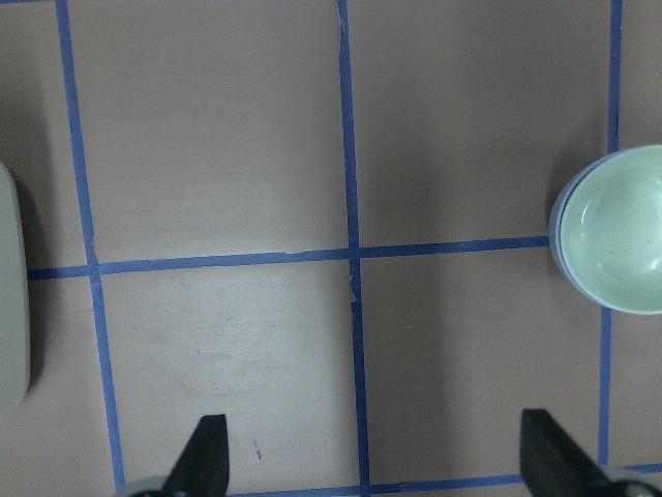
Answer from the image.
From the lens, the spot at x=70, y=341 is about 18 inches away.
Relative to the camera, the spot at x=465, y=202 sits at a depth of 17 inches.
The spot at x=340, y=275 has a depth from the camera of 18 inches.
